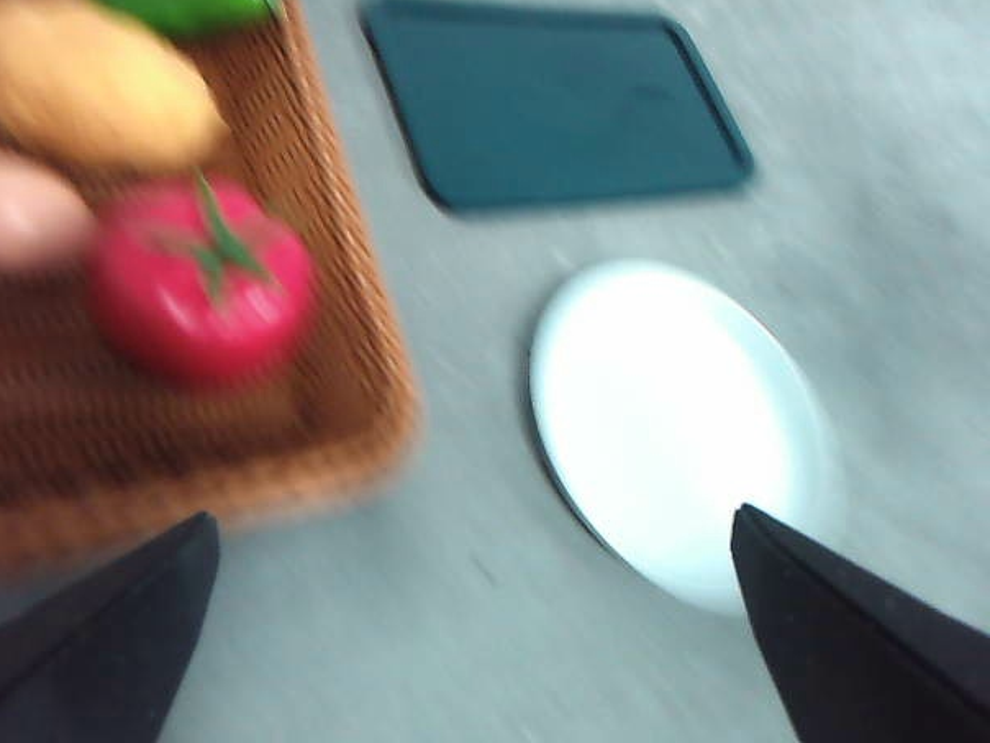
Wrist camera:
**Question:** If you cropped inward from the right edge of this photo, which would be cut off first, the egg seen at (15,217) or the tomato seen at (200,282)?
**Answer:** the tomato

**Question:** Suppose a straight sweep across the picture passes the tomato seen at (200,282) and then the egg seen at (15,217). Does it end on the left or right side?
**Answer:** left

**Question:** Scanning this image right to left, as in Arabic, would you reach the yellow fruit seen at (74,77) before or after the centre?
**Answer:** after

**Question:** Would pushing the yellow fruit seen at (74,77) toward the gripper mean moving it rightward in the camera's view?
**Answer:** yes

